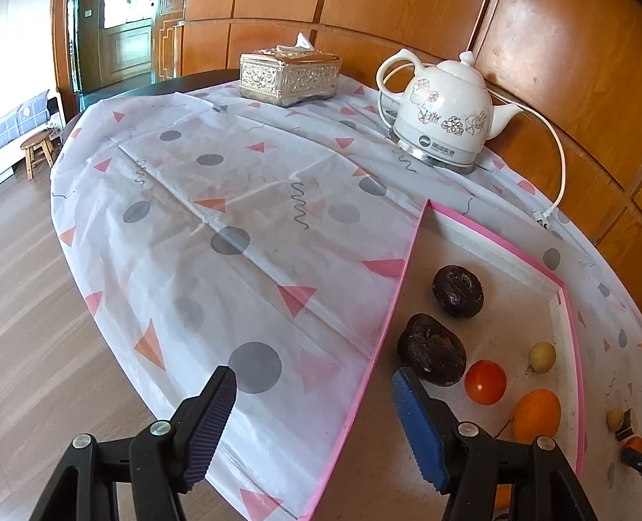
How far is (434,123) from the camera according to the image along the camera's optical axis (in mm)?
349

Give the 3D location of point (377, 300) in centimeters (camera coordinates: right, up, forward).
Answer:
(3.9, -2.7, 19.6)

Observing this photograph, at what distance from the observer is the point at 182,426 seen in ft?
0.218

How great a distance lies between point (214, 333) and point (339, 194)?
0.591 ft

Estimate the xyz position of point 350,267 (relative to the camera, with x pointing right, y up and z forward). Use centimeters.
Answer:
(2.2, -0.5, 21.2)

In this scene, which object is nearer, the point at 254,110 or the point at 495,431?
the point at 495,431

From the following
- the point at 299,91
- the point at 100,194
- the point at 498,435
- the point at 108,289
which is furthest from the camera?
the point at 299,91

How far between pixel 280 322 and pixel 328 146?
0.268m

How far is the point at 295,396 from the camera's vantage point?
141mm

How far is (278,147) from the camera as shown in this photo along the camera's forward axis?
32.7 centimetres

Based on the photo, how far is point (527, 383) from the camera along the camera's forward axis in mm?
168

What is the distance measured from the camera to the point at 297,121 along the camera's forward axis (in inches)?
15.50

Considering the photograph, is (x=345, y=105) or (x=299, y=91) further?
(x=345, y=105)

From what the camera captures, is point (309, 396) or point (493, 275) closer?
point (309, 396)

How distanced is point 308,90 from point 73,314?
48.7 cm

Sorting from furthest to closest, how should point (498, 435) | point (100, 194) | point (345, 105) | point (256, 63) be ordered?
point (345, 105), point (256, 63), point (100, 194), point (498, 435)

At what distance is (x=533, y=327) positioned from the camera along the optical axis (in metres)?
0.208

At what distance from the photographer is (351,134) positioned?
37.8 cm

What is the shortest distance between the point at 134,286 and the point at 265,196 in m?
0.137

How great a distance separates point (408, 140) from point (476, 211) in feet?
0.519

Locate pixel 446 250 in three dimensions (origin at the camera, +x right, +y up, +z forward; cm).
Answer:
(11.6, 1.2, 24.9)

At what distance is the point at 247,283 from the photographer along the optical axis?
0.604ft

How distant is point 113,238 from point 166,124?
243 millimetres
